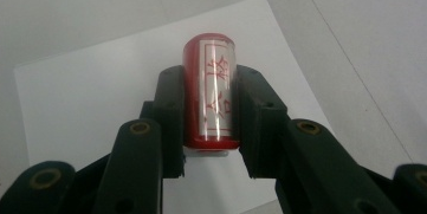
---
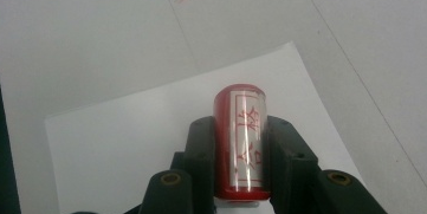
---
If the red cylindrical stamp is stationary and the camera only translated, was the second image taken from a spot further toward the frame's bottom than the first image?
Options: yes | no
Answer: no
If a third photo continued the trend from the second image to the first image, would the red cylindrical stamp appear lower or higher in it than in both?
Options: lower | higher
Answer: higher
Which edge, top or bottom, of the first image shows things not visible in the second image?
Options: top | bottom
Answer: bottom
